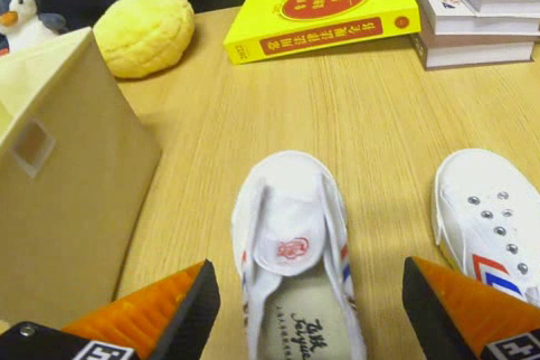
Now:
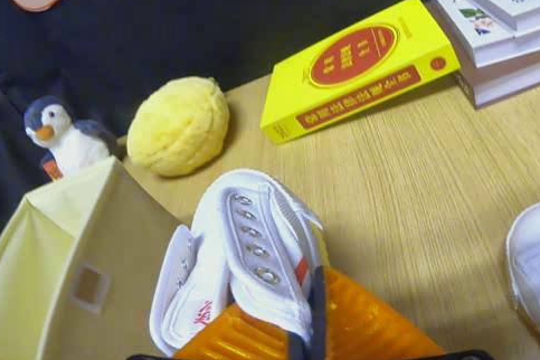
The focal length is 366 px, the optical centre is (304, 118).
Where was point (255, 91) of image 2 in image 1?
[222, 17]
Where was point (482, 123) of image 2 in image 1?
[429, 82]
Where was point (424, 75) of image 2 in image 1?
[386, 29]
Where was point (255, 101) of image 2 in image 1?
[221, 24]
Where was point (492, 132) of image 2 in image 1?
[436, 91]
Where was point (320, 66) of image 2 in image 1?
[292, 3]
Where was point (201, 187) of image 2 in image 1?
[150, 91]
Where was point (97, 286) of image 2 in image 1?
[40, 147]
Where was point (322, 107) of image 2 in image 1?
[286, 37]
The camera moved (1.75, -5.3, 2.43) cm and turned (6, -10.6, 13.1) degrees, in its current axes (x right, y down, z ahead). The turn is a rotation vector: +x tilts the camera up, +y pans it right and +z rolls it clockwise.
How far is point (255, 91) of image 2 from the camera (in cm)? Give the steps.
Same point in image 1: (222, 17)
Lens distortion: too large to triangulate
Estimated depth ≈ 63.9 cm
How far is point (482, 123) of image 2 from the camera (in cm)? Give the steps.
Same point in image 1: (429, 82)
Lens distortion: too large to triangulate
Estimated depth ≈ 35.5 cm
